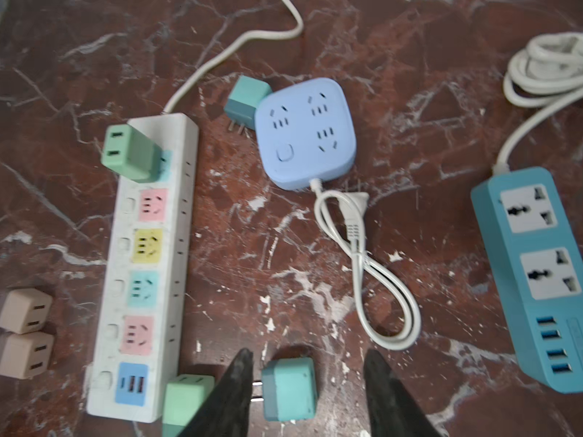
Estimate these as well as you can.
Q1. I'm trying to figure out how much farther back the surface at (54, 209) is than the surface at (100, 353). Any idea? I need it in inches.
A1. 3.6 inches.

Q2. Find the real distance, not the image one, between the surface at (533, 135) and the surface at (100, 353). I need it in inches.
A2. 18.9 inches.

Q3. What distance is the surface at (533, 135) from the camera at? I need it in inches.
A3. 8.9 inches.

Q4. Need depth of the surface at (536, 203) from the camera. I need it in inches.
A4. 7.5 inches.

